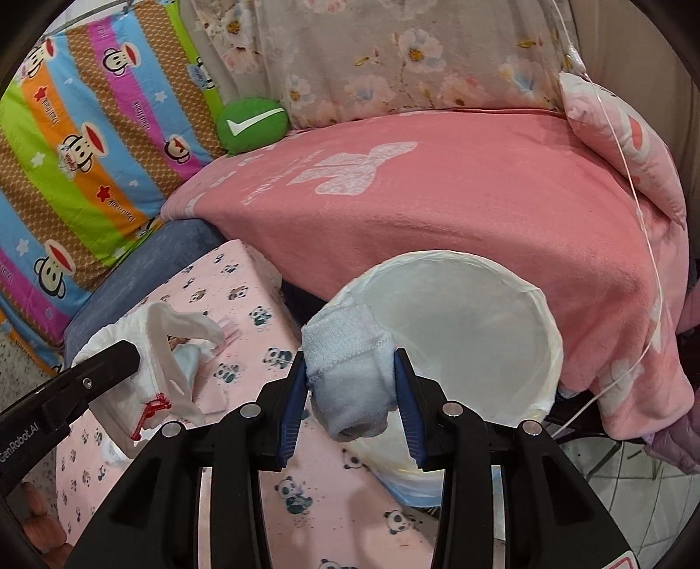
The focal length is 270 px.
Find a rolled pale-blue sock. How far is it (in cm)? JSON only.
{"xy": [346, 363], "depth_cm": 10.1}
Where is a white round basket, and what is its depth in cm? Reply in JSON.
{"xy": [502, 280], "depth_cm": 26.6}
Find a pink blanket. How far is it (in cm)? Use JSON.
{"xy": [481, 210], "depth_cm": 31.3}
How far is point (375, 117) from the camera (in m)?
0.86
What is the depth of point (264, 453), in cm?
6.4
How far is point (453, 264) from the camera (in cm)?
30.6
